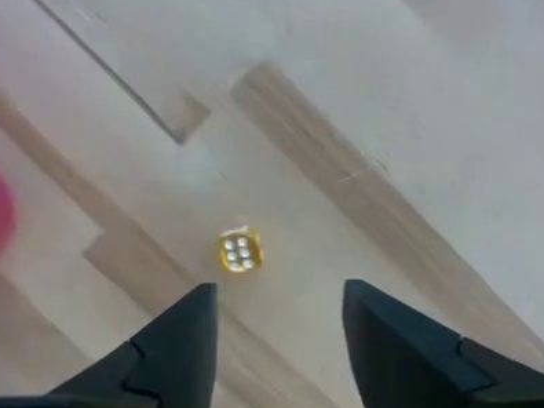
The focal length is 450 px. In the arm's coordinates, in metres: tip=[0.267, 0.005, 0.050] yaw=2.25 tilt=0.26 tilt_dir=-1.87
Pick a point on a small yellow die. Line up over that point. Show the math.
Small yellow die: at (241, 255)
Spot straight below the gripper: (297, 259)
Error right in the image ≈ -0.020 m
Error up in the image ≈ 0.002 m
Image right, in the arm's axes = (cos(yaw), sin(yaw)) = (cos(2.25), sin(2.25)) = (-0.628, 0.778)
Image up, in the arm's axes = (-sin(yaw), cos(yaw)) = (-0.778, -0.628)
Move = error right * image right + error up * image up = -0.020 * (-0.628, 0.778) + 0.002 * (-0.778, -0.628) = (0.011, -0.017) m
Target = tip + move = (0.267, 0.005) + (0.011, -0.017) = (0.278, -0.012) m
Length of the move = sqrt(0.011^2 + (-0.017)^2) = 0.02025 m
Lined up to begin with (within 0.02 m)? 0.02025 >= 0.02, so no
